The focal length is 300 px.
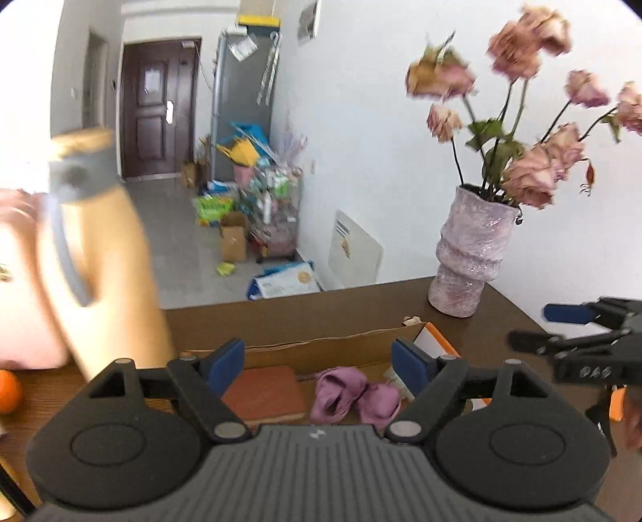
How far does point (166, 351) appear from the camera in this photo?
351 mm

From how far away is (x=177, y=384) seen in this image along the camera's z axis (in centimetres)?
7.5

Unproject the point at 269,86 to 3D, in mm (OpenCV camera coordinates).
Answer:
(-467, -1690, 2408)

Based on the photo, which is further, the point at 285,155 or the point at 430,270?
the point at 285,155

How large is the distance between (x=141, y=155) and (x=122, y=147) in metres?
0.356

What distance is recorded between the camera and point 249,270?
2016mm

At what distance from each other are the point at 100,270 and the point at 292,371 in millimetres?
249

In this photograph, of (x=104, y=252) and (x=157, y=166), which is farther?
(x=157, y=166)

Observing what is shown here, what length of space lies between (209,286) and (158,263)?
20.53 inches

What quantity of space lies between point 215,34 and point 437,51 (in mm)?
4422

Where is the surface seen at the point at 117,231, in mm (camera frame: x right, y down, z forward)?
(-196, -36, 244)

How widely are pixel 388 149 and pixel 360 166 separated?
0.219 m

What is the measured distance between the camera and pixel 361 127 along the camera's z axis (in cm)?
123.4

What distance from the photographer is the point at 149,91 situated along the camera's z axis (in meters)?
3.170

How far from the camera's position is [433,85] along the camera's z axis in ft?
0.732

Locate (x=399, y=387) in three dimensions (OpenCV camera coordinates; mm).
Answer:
(100, 149, 346)

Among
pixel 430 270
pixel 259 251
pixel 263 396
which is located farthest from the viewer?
pixel 259 251

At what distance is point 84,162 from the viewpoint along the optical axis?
19.4 centimetres

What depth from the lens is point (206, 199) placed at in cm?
248.0

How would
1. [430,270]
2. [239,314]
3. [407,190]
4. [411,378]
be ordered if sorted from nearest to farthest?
[411,378], [239,314], [430,270], [407,190]

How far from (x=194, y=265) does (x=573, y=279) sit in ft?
6.920

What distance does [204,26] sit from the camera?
2.912 meters

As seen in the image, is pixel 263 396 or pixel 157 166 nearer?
pixel 263 396
